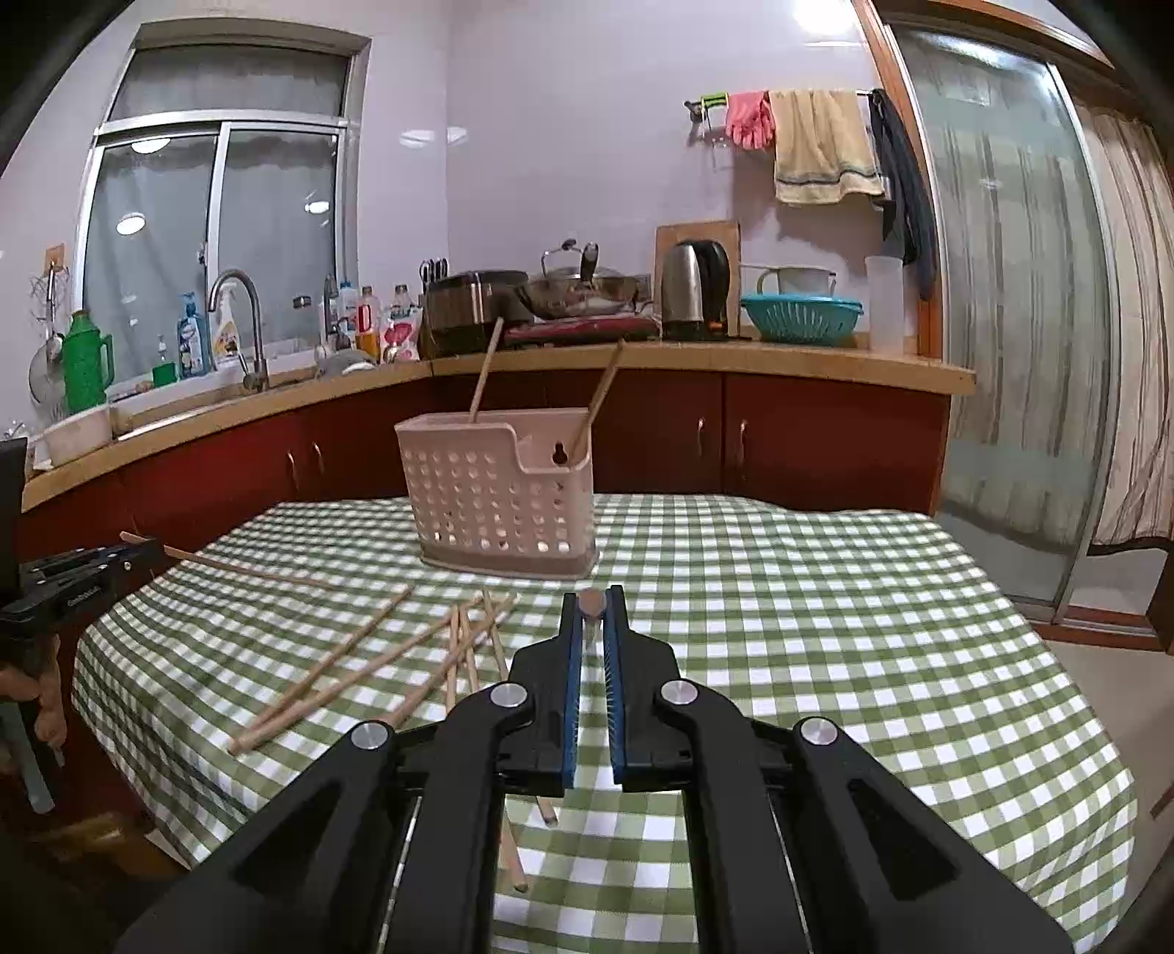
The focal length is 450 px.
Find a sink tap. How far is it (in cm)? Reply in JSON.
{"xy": [254, 379], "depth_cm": 99.3}
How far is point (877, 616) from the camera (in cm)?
30.9
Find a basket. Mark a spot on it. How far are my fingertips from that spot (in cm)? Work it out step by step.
Where the fingertips would meet: at (593, 620), depth ≈ 12.9 cm
Basket: at (495, 505), depth ≈ 39.7 cm
Forward = object depth - fingertip depth = 39.7 - 12.9 = 26.8 cm
Right of the fingertips ≈ -8.5 cm
Down from the fingertips ≈ -2.8 cm
Straight-line distance = sqrt(forward^2 + right^2 + down^2) = sqrt(26.8^2 + (-8.5)^2 + (-2.8)^2) = 28.3 cm
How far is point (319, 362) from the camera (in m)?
1.20
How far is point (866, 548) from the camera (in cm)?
41.6
